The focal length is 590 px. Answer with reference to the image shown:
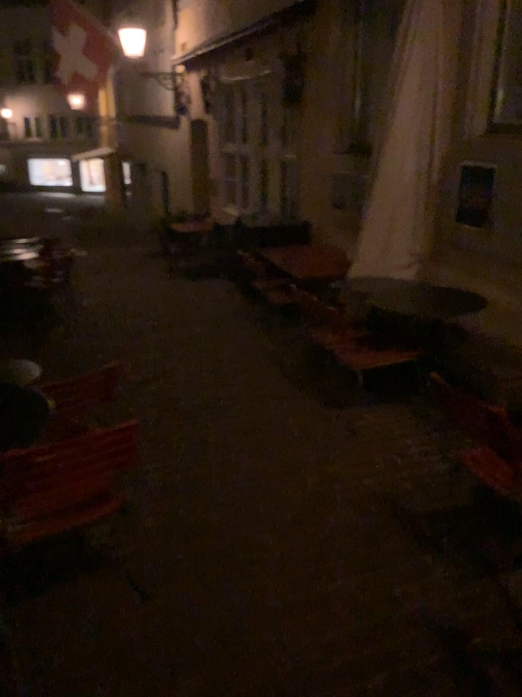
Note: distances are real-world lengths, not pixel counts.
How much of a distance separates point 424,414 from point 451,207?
1.69 meters

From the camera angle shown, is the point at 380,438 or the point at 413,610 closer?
the point at 413,610

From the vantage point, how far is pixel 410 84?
4176mm

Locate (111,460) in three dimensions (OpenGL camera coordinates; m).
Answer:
(-0.49, -0.40, -1.95)

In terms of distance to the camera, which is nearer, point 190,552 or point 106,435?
point 106,435

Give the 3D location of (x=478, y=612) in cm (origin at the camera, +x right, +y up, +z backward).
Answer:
(76, -94, -203)

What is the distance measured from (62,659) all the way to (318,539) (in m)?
1.09

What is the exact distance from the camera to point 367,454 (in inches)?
127

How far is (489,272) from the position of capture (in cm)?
402

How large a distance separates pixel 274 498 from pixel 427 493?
73cm

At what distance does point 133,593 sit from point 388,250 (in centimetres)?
313

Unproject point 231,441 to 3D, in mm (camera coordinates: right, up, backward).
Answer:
(-171, -596, -3490)

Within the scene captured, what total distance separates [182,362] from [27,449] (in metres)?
3.01

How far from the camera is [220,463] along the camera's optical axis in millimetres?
3227

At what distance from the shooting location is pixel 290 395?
4.17 m

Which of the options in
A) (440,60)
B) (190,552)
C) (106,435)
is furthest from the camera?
(440,60)

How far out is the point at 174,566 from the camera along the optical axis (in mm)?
2371

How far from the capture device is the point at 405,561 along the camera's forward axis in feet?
7.62

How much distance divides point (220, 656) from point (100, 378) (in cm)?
116

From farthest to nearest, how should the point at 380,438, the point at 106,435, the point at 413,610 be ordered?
the point at 380,438
the point at 413,610
the point at 106,435

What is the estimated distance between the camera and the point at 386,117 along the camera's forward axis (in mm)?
4273

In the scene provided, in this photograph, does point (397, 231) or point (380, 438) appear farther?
point (397, 231)

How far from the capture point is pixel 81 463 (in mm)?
1905
